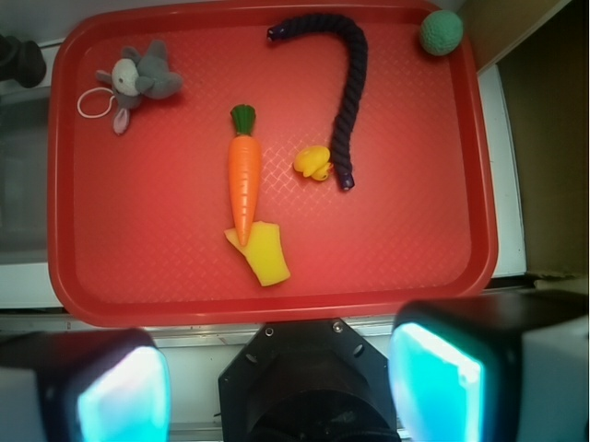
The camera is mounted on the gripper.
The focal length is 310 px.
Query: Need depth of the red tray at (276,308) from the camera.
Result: 0.255 meters
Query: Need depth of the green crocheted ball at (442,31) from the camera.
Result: 0.262 meters
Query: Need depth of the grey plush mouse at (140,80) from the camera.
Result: 0.247 meters
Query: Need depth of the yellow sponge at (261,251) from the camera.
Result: 0.245 meters
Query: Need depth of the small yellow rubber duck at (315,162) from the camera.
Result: 0.255 meters
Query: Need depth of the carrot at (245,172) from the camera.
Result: 0.249 meters
